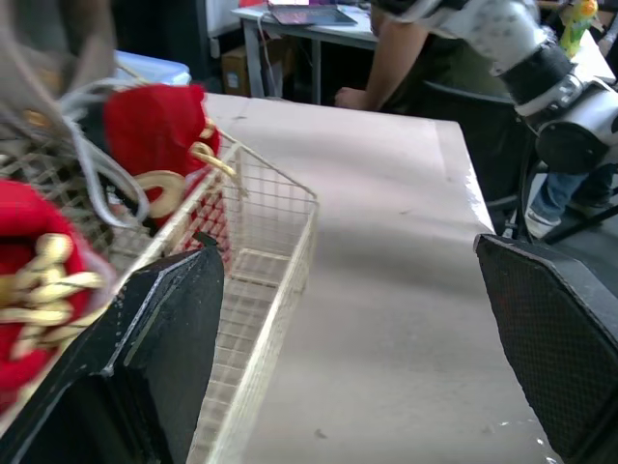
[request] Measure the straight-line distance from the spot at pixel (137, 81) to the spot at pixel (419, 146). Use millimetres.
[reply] roughly 462 mm
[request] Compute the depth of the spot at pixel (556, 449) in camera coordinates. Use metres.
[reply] About 0.069 m from the camera.
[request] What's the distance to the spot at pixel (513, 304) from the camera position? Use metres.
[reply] 0.083 m or so.
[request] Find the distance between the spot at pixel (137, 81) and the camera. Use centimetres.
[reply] Around 25.0 cm.
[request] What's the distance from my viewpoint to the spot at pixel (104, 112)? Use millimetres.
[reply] It's roughly 213 mm from the lens.
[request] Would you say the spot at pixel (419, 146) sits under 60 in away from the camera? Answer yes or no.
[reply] yes
